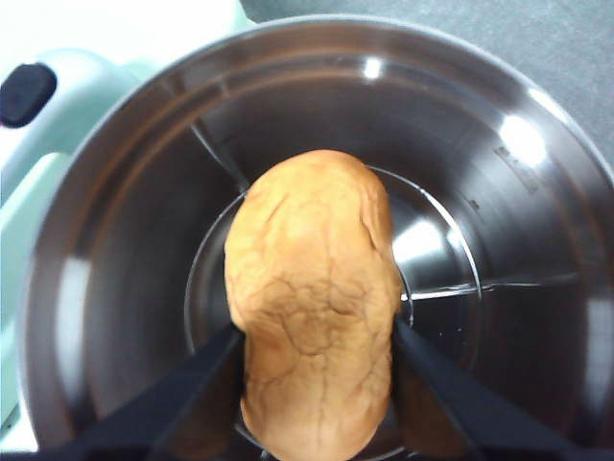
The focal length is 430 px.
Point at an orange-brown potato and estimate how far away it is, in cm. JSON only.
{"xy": [313, 289], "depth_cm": 10.6}
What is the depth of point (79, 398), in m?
0.12
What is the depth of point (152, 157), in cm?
13.2
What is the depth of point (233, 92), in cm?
12.9
